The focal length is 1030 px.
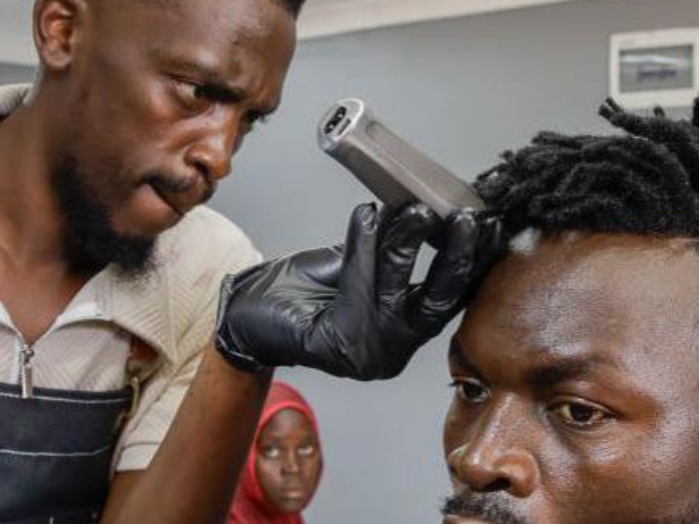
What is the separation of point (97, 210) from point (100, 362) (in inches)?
7.5

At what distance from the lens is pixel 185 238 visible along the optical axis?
1.28 metres

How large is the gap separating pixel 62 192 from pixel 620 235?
59 cm

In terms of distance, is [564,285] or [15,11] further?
[15,11]

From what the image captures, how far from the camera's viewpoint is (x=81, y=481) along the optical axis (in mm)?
1156

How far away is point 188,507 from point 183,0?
1.70 feet

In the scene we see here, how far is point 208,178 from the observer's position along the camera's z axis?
1053 mm

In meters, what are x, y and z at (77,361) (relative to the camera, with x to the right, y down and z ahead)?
(-0.30, 0.11, 1.15)

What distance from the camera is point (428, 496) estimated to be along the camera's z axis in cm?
389

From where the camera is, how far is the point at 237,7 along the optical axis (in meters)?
1.04

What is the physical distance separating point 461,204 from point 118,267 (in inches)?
18.2

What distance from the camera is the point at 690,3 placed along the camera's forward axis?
11.2 ft

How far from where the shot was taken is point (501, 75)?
148 inches

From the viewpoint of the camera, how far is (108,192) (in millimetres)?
1066

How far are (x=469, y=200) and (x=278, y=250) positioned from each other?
3.48m

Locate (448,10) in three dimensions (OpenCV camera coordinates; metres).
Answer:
(0.37, -0.93, 3.88)

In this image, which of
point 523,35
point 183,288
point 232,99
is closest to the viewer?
point 232,99

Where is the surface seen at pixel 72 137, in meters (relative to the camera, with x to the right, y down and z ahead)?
(-0.28, -0.13, 1.08)

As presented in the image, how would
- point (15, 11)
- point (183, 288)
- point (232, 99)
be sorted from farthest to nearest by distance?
point (15, 11)
point (183, 288)
point (232, 99)

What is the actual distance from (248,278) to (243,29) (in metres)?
0.25

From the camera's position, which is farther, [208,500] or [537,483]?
[208,500]

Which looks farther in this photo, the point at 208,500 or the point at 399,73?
the point at 399,73

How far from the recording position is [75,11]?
109cm
